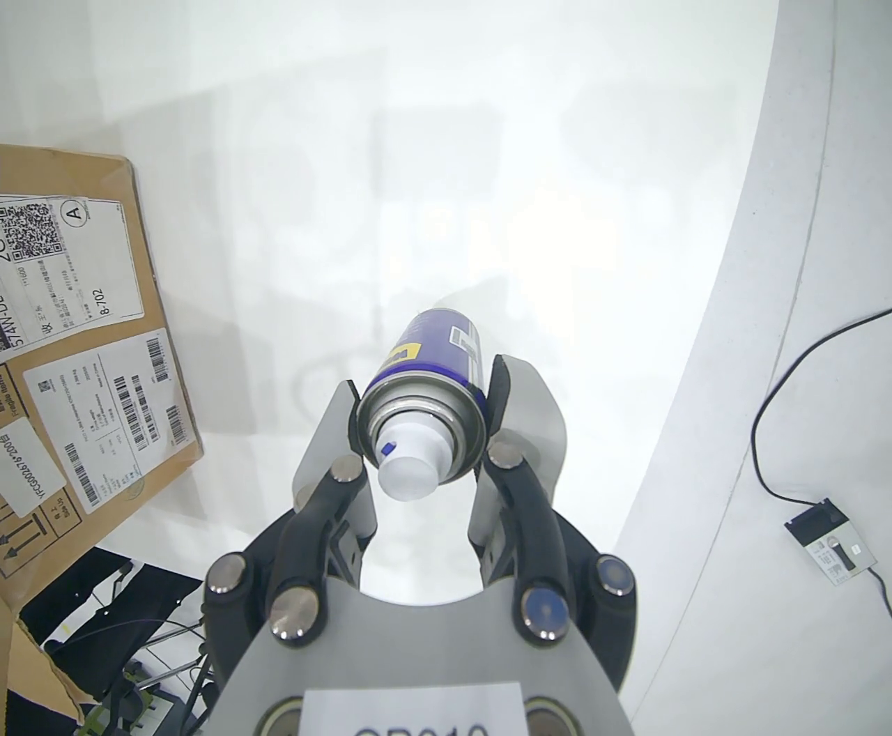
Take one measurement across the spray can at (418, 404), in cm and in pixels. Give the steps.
Physical span ≈ 3.9 cm
Opposite edges: (357, 409), (484, 399)
Span in pixels = √((484 - 357)² + (409 - 399)²) = 127 px
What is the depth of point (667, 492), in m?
0.90
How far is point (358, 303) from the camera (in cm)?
21.4
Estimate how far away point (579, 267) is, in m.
0.18
